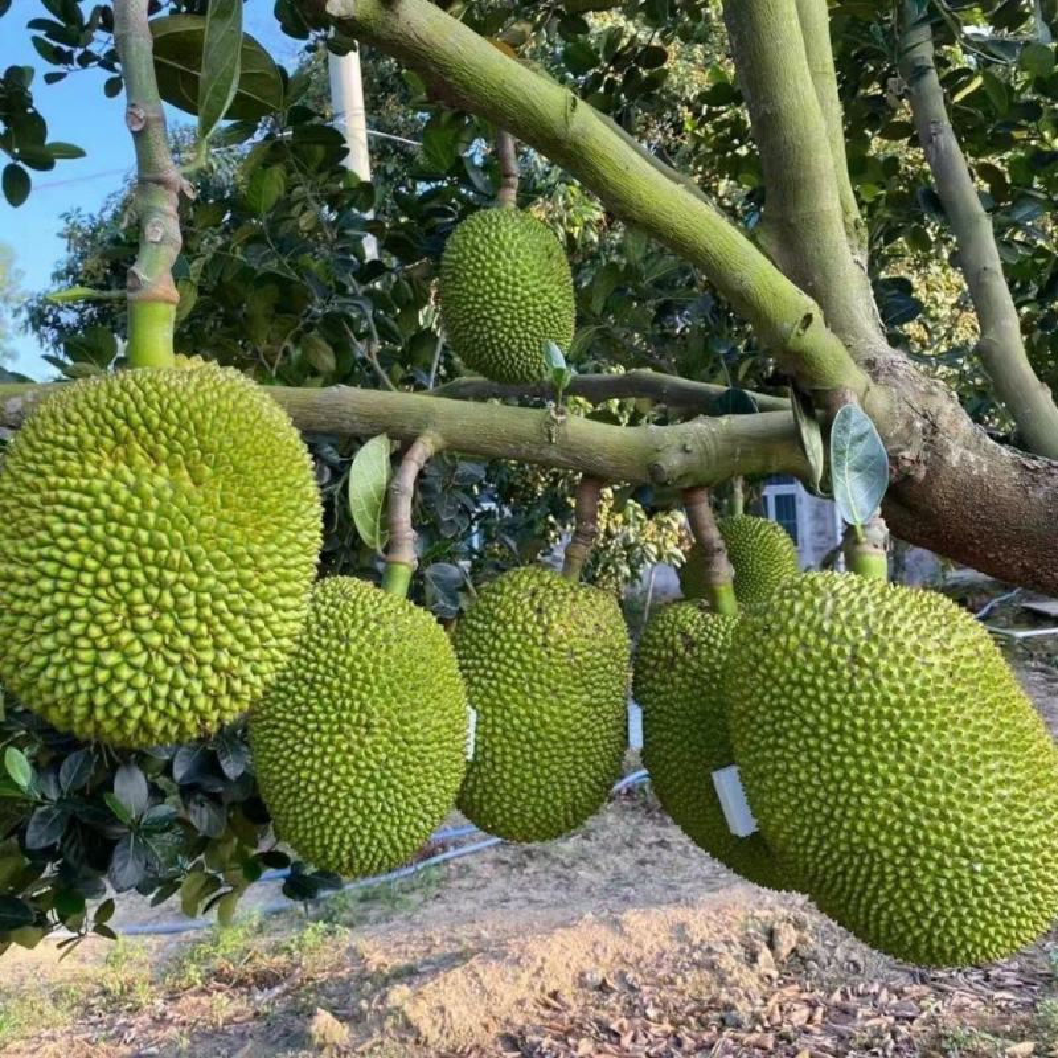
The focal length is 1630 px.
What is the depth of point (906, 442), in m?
2.085
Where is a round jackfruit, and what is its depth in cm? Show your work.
Location: (361, 730)
Edge pixels: (345, 873), (377, 590)
Size in the image = sqrt((377 - 345)^2 + (873 - 590)^2) = 285 px
Physical size: about 33.6 cm
Distance = focal length * physical size / size in the image = 1630 * 33.6 / 285 = 192.2 cm
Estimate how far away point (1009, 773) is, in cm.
185.8
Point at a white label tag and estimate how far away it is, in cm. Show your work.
Location: (734, 802)
Edge pixels: (722, 769), (746, 836)
Size in the image = sqrt((746 - 722)^2 + (836 - 769)^2) = 71 px
Physical size: about 8.7 cm
Distance = focal length * physical size / size in the image = 1630 * 8.7 / 71 = 199.7 cm
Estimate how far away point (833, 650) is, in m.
1.874
